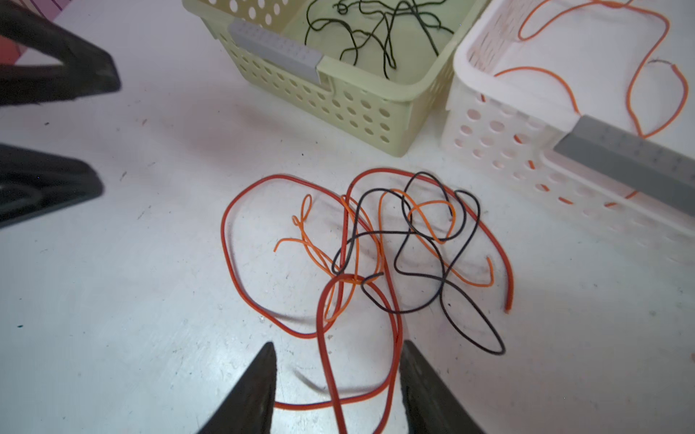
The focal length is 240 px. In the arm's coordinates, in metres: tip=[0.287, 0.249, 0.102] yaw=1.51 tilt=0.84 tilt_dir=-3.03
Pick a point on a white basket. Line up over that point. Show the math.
White basket: at (577, 186)
Where the gripper would land: (354, 335)
Gap right in the picture ≈ 0.136 m
Gap up in the picture ≈ 0.077 m
Picture right, in the arm's axes = (cos(yaw), sin(yaw)) = (cos(1.51), sin(1.51)) = (0.061, 0.998)
Picture up, in the arm's axes = (-sin(yaw), cos(yaw)) = (-0.998, 0.061)
Move = gap right × picture right + gap up × picture up = 0.136 × (0.061, 0.998) + 0.077 × (-0.998, 0.061) = (-0.069, 0.140) m
New position = tip + move = (0.287, 0.249) + (-0.069, 0.140) = (0.218, 0.389) m
Distance to move = √((-0.069)² + 0.140²) = 0.156 m
Lined up before moving (within 0.02 m)? 0.156 ≥ 0.02, so no
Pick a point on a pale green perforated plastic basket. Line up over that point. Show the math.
Pale green perforated plastic basket: at (375, 107)
Where the gripper would land: (354, 335)
Gap right in the picture ≈ 0.024 m
Gap up in the picture ≈ 0.135 m
Picture right, in the arm's axes = (cos(yaw), sin(yaw)) = (cos(1.51), sin(1.51)) = (0.061, 0.998)
Picture up, in the arm's axes = (-sin(yaw), cos(yaw)) = (-0.998, 0.061)
Move = gap right × picture right + gap up × picture up = 0.024 × (0.061, 0.998) + 0.135 × (-0.998, 0.061) = (-0.133, 0.032) m
New position = tip + move = (0.287, 0.249) + (-0.133, 0.032) = (0.154, 0.281) m
Distance to move = √((-0.133)² + 0.032²) = 0.137 m
Lined up before moving (within 0.02 m)? 0.137 ≥ 0.02, so no
